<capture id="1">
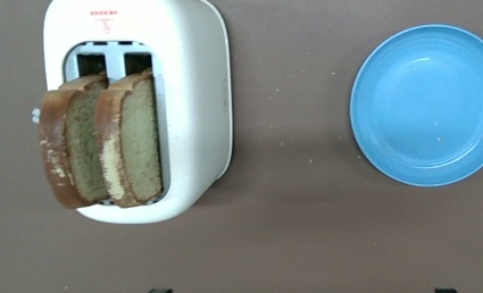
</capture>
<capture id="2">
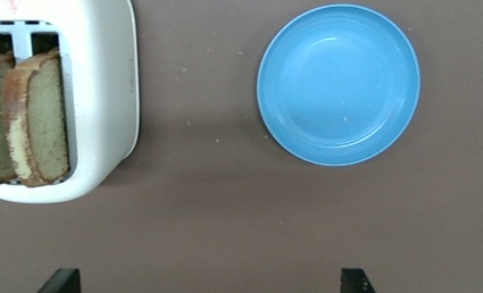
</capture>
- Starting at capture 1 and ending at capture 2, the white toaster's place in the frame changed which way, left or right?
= left
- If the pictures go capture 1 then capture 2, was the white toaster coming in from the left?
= no
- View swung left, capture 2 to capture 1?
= yes
